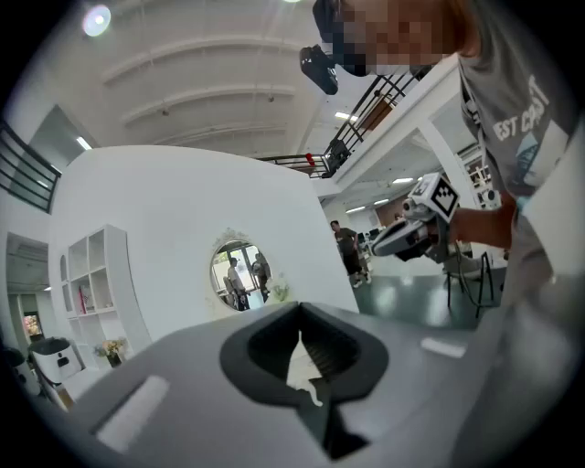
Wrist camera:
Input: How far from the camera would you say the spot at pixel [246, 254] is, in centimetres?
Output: I'd say 109.1 cm.
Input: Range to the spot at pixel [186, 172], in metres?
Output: The spot at pixel [186, 172] sits about 1.062 m away.
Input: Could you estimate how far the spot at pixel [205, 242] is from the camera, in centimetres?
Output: Looks like 99.6 cm.
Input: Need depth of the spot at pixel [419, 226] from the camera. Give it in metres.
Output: Roughly 0.197 m from the viewpoint.
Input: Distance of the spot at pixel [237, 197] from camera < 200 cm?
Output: Yes.
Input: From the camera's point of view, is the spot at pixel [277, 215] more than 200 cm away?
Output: No.
